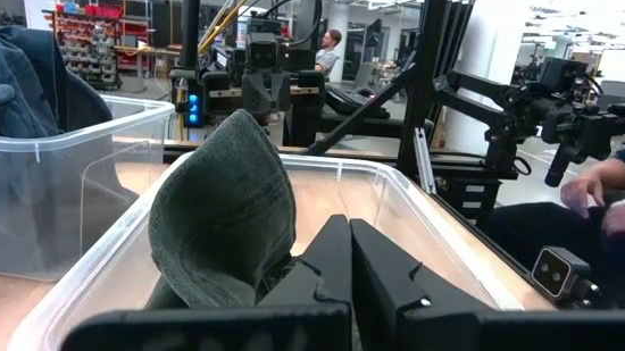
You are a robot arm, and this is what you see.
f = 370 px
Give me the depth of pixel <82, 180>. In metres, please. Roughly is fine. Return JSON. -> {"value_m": 0.40}
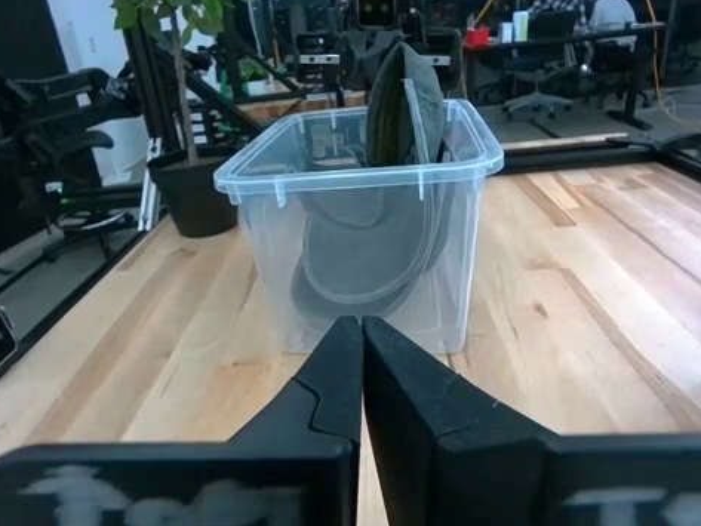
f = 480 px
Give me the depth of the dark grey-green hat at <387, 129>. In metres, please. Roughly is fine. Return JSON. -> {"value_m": 0.39}
